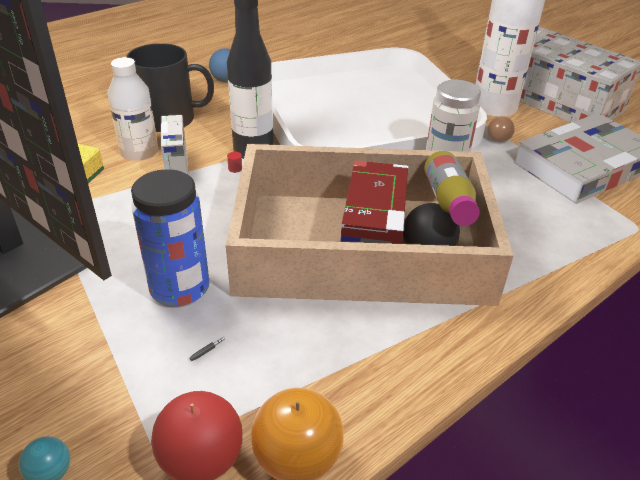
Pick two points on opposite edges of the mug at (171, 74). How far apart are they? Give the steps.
Real span ≈ 12.6 cm
Edges: (159, 43), (191, 121)
Apparent span = √((191 − 159)² + (121 − 43)²) = 84 px
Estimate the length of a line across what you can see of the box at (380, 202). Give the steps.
Real span ≈ 6.5 cm
Edges: (346, 200), (404, 205)
Apparent span = √((404 − 346)² + (205 − 200)²) = 58 px
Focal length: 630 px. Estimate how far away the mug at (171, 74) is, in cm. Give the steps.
Distance = focal length × real span / apparent span = 630 × 12.6 / 84 = 94.5 cm
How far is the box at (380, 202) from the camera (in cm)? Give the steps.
Distance = focal length × real span / apparent span = 630 × 6.5 / 58 = 70.6 cm
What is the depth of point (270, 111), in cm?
89.0
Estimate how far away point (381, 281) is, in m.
0.69
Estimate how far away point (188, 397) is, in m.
0.53
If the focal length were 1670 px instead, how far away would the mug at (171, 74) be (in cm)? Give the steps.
Distance = focal length × real span / apparent span = 1670 × 12.6 / 84 = 250.5 cm
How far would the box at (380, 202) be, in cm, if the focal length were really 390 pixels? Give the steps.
Distance = focal length × real span / apparent span = 390 × 6.5 / 58 = 43.7 cm
